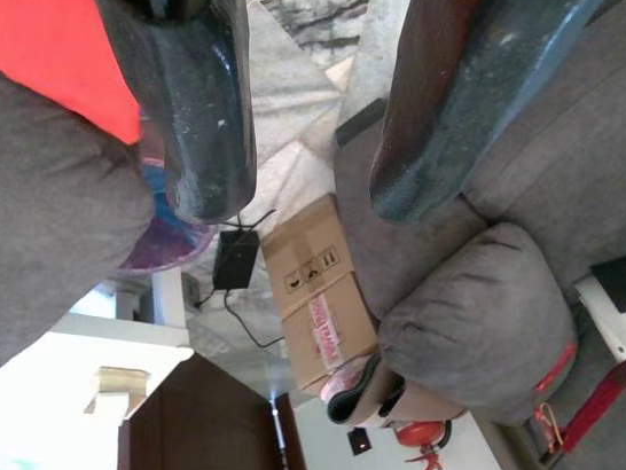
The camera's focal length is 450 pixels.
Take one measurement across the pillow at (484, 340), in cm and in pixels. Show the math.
Actual size ≈ 25.9 cm
Edges: (432, 387), (554, 278)
Size in pixels = √((554 − 432)² + (387 − 278)²) = 164 px
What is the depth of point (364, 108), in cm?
100.1
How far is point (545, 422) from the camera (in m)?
0.809
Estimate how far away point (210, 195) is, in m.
0.085
